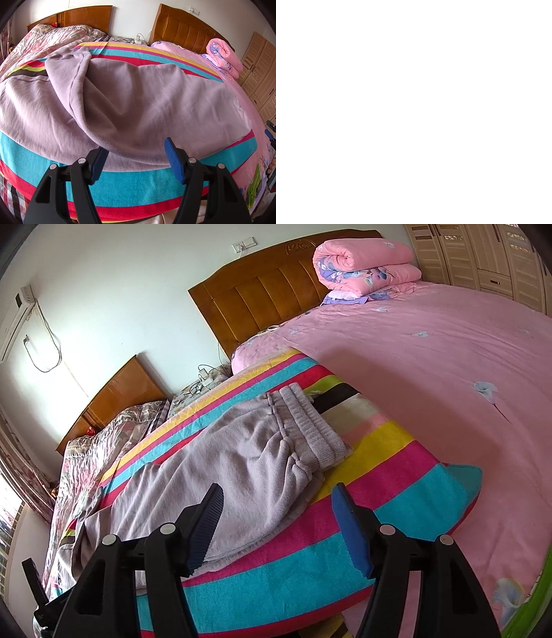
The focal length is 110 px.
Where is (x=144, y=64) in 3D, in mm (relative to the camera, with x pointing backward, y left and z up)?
(-317, -22, 159)

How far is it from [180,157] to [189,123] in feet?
0.465

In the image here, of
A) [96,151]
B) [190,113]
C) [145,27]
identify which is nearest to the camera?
[96,151]

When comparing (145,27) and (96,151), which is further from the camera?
(145,27)

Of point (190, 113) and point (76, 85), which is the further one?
point (190, 113)

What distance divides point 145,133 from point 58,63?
0.263 metres

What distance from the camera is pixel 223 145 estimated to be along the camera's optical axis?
17.9 cm

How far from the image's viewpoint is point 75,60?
0.210 m

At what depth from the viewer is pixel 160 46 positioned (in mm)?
1009

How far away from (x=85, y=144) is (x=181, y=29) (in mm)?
1642

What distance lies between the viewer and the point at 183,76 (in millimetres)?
304

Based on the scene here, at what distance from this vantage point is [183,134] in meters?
0.181

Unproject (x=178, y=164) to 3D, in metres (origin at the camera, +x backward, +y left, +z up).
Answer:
(-0.074, -0.033, -0.040)

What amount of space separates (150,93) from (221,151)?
0.214 metres

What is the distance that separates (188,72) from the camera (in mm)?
370

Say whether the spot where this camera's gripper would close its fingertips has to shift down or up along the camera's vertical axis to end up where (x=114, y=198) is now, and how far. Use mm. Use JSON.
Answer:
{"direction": "down", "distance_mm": 76}

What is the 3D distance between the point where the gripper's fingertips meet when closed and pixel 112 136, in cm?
3.1

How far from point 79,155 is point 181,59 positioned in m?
0.554

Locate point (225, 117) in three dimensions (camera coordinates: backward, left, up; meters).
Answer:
(-0.242, -0.265, -0.012)

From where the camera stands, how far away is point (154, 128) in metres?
0.170

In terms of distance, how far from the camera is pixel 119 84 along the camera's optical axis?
7.49 inches

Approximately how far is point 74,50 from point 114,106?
0.332 metres

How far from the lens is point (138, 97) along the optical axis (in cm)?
20.0

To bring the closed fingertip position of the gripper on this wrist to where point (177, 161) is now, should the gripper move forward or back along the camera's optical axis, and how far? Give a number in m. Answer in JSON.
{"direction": "back", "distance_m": 0.054}

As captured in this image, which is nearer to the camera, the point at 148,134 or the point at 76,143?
the point at 76,143

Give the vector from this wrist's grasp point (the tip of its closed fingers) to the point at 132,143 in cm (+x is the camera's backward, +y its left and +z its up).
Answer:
(-1.0, 0.7, -0.6)

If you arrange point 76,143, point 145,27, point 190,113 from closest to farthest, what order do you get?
point 76,143, point 190,113, point 145,27
